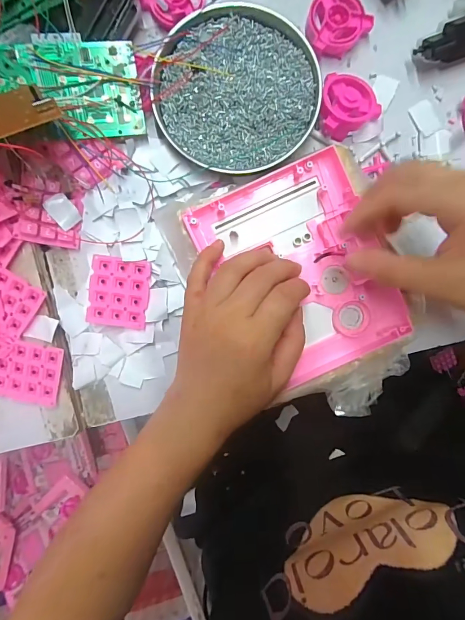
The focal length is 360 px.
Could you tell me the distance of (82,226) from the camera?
0.321 metres

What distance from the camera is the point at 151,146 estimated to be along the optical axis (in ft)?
1.015

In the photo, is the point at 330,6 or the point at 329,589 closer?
the point at 329,589

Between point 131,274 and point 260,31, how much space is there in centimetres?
23.6

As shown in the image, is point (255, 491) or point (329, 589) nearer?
point (329, 589)

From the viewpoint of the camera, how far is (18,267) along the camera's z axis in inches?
12.25

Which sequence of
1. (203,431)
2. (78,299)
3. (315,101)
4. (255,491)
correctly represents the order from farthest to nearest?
(255,491) → (78,299) → (315,101) → (203,431)

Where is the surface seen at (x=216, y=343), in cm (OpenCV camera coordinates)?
(-1.1, 2.2, 23.8)

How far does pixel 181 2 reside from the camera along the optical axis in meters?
0.291

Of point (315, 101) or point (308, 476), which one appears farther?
point (308, 476)

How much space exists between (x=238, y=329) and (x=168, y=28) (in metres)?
0.259

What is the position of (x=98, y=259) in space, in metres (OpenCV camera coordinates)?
(-0.117, -0.044, 0.314)

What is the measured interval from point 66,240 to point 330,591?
0.311 meters

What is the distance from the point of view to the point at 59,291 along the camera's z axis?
330 millimetres

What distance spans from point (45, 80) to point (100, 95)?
0.133ft

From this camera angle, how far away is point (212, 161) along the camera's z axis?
305 millimetres

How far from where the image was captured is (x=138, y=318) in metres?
0.321

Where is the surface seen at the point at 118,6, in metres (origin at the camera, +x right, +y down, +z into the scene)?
(-0.089, -0.236, 0.272)

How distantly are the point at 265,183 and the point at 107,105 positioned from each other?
14.4 centimetres

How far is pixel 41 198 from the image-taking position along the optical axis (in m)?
0.305

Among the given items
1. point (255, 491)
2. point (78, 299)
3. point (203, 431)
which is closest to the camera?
point (203, 431)

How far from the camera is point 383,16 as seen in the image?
1.006ft

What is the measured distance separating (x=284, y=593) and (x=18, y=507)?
872mm
